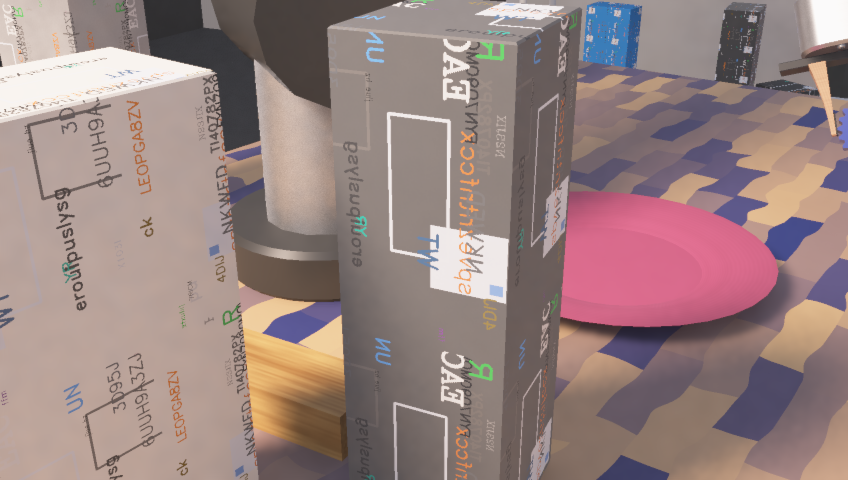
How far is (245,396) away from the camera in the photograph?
0.333 metres

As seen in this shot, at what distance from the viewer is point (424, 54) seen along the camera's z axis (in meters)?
0.273

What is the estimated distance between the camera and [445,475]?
0.337m

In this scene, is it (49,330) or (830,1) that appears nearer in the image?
(49,330)

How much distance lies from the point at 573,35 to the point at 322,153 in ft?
0.815

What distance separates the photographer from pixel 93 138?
254 mm

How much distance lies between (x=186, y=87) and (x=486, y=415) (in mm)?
156

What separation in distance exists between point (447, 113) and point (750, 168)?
567 millimetres

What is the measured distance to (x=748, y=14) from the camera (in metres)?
1.616

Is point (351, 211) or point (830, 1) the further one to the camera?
point (830, 1)

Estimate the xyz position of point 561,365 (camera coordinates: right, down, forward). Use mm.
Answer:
(76, 69, 477)

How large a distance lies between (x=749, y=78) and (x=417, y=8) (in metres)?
1.500

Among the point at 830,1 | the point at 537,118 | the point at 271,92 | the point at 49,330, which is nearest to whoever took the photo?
the point at 49,330

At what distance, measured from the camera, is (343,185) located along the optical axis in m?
0.305

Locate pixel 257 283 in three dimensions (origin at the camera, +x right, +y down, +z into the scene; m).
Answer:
(-0.106, 0.028, 0.548)

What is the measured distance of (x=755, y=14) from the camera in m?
1.611

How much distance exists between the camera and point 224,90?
142.92 inches

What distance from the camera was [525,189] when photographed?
0.956 ft

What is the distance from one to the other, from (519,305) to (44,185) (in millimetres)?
161

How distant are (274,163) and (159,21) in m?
4.418

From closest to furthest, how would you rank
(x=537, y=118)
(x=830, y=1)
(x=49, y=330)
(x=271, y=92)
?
(x=49, y=330) < (x=537, y=118) < (x=271, y=92) < (x=830, y=1)

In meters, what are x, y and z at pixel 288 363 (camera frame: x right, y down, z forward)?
(-0.068, 0.062, 0.433)

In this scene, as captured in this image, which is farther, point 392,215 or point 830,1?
point 830,1
